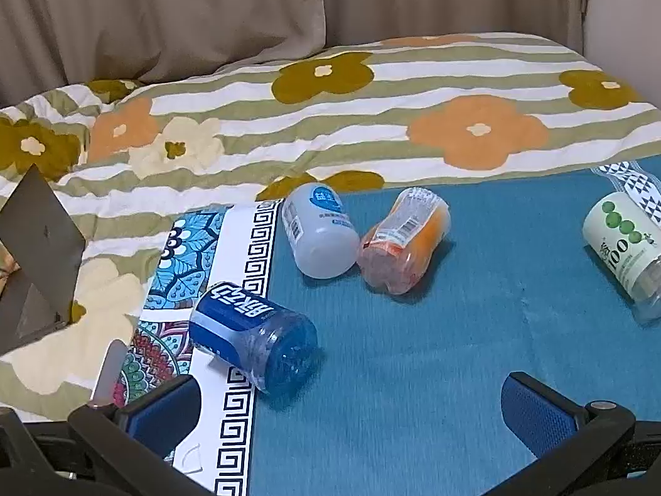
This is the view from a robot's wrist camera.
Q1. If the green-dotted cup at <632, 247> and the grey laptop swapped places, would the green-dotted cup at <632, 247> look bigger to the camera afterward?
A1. no

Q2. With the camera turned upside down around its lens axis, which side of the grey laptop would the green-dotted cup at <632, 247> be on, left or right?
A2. left

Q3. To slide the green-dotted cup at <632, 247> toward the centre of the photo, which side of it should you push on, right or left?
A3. right

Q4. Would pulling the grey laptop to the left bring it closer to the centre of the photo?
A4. no

